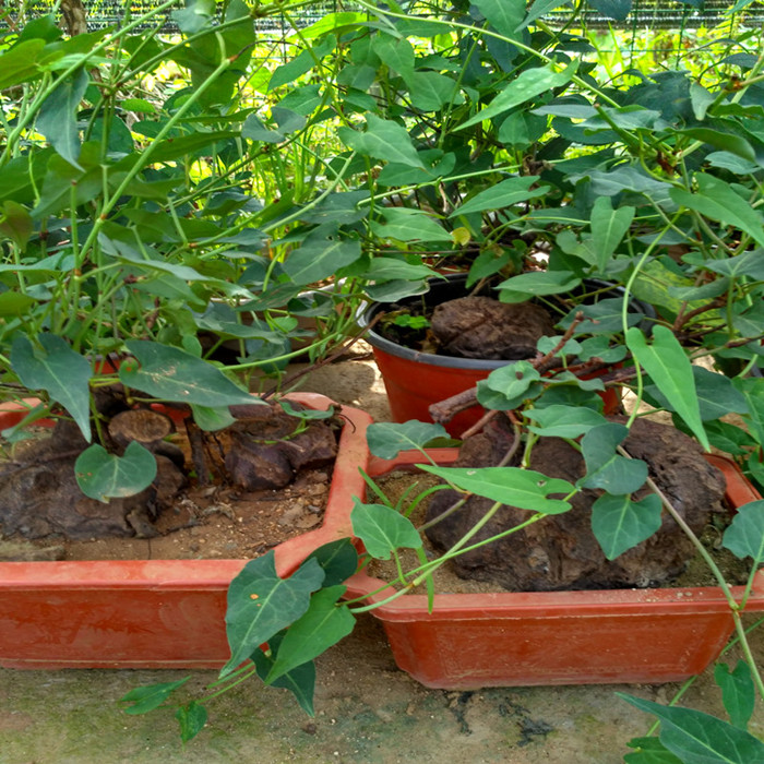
How far back from the lens is the black pot rim at (450, 360) in millimeters?
Answer:
1032 millimeters
What distance separates the round plastic flower pot at (440, 370) from the camera in millimeters?
Answer:
1043 millimeters
Could you estimate how far the heart-shaped green leaf at (509, 486) is from the camera in millimeters?
Answer:
765 millimeters
What's the as-the-crow-flies distance from the black pot rim at (450, 360) to the round plastic flower pot at (440, 370) in millimeters?
Answer:
17 millimeters
Depth of the point at (223, 444) from the viewer in millimeters?
Answer:
946 millimeters
In the actual world, the heart-shaped green leaf at (509, 486) is how far from the point at (204, 510) in millimeters?
Answer:
279 millimeters
